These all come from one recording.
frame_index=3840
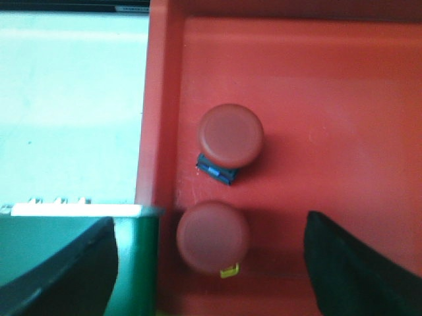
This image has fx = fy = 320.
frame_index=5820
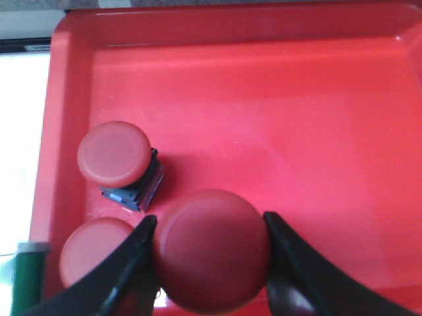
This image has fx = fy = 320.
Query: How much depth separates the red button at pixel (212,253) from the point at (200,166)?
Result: 16.2 centimeters
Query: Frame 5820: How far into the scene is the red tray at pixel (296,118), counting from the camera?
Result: 27.3 centimeters
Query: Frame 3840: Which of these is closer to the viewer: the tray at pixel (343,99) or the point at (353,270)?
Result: the point at (353,270)
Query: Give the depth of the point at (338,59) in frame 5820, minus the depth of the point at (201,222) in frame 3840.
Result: 12.7 centimeters
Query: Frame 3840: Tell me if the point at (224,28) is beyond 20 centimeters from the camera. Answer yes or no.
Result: yes
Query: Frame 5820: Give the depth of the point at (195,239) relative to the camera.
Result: 9.3 centimeters
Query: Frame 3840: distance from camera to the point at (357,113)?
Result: 26.5 centimeters
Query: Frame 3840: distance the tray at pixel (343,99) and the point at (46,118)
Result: 24.2 centimeters
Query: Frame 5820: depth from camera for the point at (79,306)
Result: 6.4 centimeters
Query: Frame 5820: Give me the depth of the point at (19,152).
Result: 25.6 centimeters
